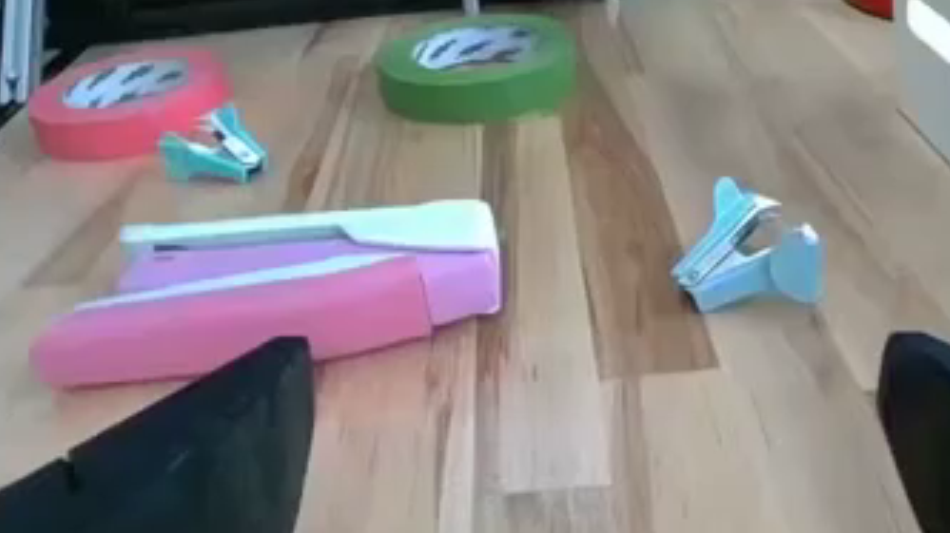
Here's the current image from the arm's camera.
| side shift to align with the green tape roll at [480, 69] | 37 millimetres to the left. |
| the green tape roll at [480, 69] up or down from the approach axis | Down. |
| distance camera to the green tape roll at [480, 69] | 545 millimetres. |
